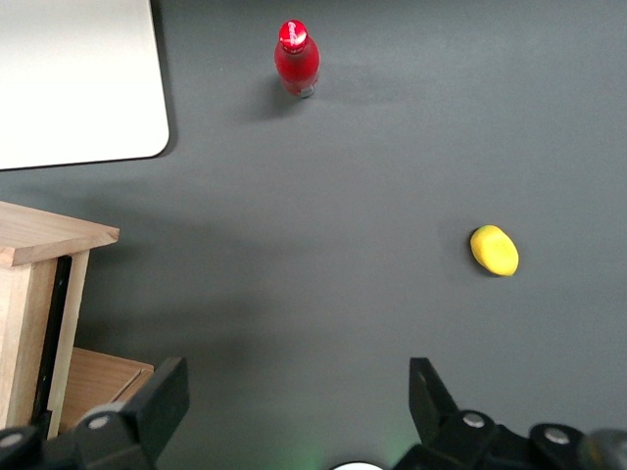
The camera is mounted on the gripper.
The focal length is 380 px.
How far from the camera would you say the beige tray @ (70, 78) is? Reply in plain English.

Roughly 53.4 centimeters from the viewpoint.

Where along the depth axis is the red bottle @ (297, 59), counting from the camera? Reply in plain English.

39.9 centimeters.

What's the depth of the point at (438, 448) in this frame? Reply in plain English.

Depth: 8.0 centimeters.

What's the straight distance from the red bottle @ (297, 59) over to the yellow lemon @ (494, 250)? Reply in plain English.

I'd say 39.2 centimeters.

